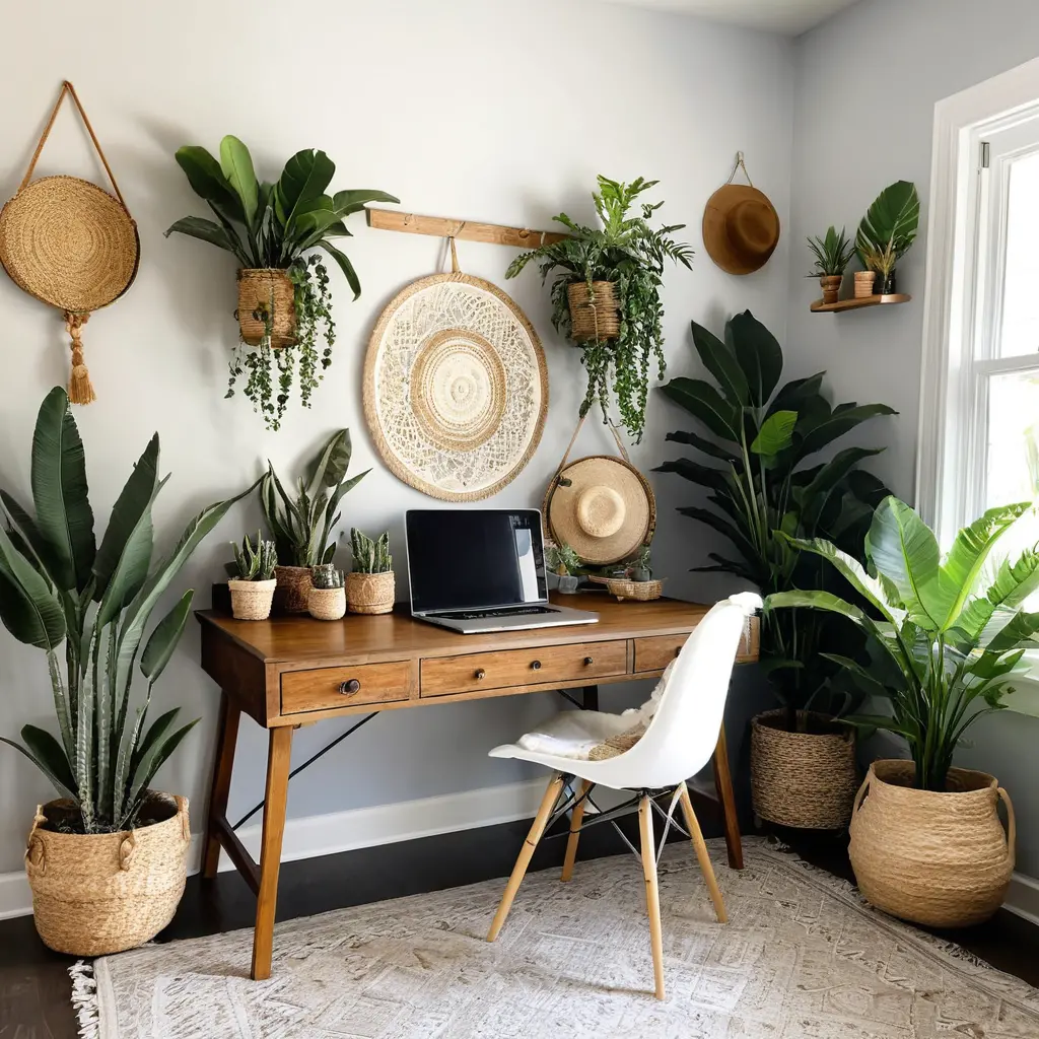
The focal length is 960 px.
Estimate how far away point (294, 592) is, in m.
2.637
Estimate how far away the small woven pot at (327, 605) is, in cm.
254.5
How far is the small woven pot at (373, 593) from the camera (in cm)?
266.4
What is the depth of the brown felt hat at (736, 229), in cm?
338.9
